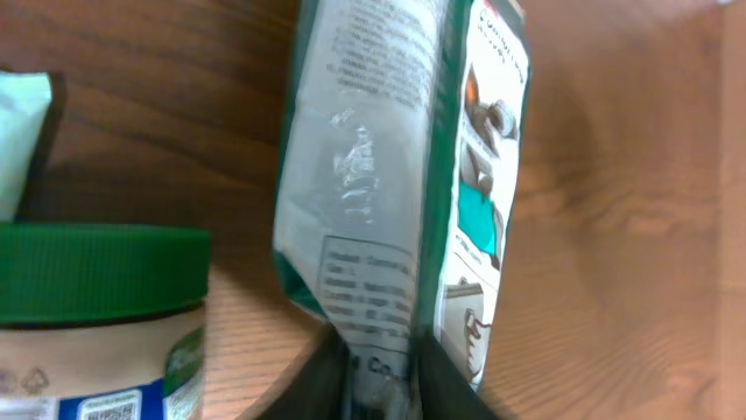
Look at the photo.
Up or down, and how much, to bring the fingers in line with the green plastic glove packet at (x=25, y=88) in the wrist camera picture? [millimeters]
53 millimeters up.

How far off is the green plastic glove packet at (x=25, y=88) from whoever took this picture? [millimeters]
130 millimeters.

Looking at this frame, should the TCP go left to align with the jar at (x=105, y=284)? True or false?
True.

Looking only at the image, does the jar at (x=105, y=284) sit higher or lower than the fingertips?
Higher.

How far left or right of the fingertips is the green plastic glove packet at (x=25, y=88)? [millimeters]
120 millimeters left.

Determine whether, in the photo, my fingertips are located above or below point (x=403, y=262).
Below.

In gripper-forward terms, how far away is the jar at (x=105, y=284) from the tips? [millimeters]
9 millimeters.

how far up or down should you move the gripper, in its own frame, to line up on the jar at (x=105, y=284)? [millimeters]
12 millimeters up.

